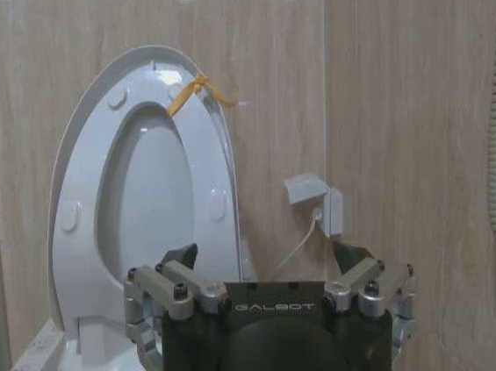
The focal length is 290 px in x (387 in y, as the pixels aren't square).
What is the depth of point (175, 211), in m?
0.63
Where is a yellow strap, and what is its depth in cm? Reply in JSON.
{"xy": [195, 86], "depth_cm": 60.3}
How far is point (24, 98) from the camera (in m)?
0.88
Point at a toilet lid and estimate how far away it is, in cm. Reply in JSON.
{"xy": [144, 189], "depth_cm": 62.7}
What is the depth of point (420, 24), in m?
0.45
